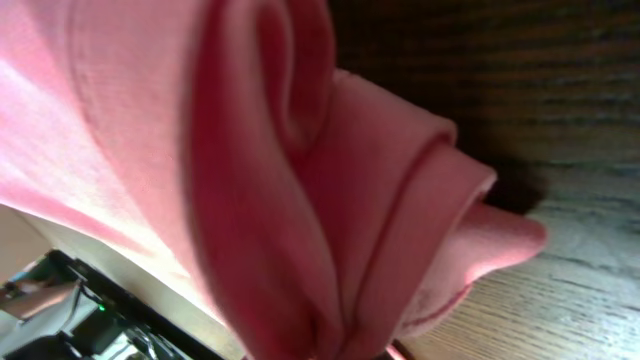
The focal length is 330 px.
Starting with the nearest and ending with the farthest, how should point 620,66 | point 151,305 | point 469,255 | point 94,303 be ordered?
point 620,66
point 469,255
point 151,305
point 94,303

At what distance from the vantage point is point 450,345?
87 millimetres

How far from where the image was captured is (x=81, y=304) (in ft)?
1.83

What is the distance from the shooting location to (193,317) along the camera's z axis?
348 mm

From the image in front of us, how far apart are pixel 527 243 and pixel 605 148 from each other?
0.02 m

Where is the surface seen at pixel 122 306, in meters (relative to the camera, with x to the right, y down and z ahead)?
(-0.314, 0.206, 0.519)

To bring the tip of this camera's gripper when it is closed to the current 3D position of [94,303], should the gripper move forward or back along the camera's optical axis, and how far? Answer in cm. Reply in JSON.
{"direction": "forward", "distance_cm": 45.4}

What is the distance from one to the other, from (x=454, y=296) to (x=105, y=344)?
633 mm

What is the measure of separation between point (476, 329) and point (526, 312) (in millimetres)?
16

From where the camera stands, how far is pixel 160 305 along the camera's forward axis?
42.3 centimetres

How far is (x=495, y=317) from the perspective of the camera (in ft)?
0.23

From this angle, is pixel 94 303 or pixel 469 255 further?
pixel 94 303

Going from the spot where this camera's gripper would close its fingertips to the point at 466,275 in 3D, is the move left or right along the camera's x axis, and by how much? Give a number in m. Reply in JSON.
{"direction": "right", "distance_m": 0.027}

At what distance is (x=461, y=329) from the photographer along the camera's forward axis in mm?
79

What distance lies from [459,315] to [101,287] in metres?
0.66

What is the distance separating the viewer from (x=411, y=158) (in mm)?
50

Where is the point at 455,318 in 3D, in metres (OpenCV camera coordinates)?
(0.033, 0.034, 0.078)

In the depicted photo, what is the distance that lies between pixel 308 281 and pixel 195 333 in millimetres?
415

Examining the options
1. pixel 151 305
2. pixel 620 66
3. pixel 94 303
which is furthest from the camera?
pixel 94 303

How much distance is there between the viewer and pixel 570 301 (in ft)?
0.18

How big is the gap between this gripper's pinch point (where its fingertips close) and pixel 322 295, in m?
0.04

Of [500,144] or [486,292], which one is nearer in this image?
[500,144]

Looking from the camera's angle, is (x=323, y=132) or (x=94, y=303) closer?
(x=323, y=132)

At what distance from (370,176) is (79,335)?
0.65 metres

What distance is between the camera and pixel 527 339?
68mm

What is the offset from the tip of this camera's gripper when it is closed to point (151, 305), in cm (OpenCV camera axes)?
(-23.8, 14.7, 36.9)

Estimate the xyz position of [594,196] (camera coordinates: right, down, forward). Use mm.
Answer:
(37, 2, 43)
